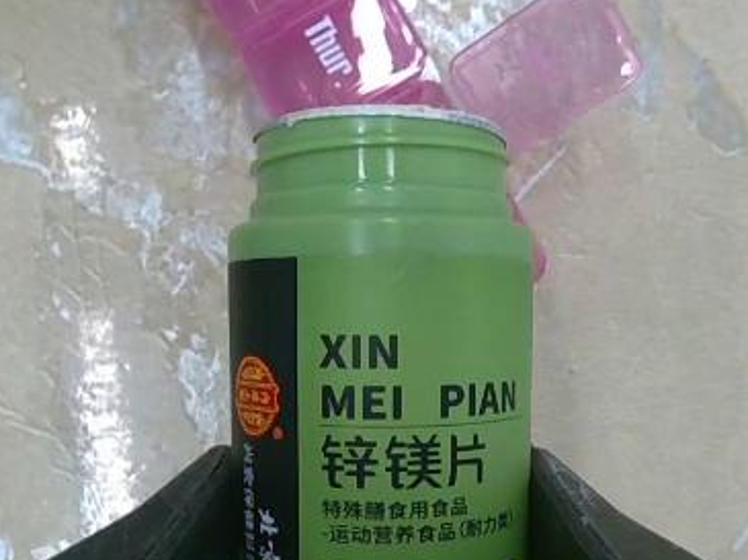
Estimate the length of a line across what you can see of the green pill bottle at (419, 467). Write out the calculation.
Real span ≈ 4.4 cm
Edges: (236, 467), (529, 467)
Span in pixels = 529 − 236 = 293 px
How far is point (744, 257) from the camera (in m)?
0.22
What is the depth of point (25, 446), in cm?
20.8
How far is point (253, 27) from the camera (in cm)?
18.8
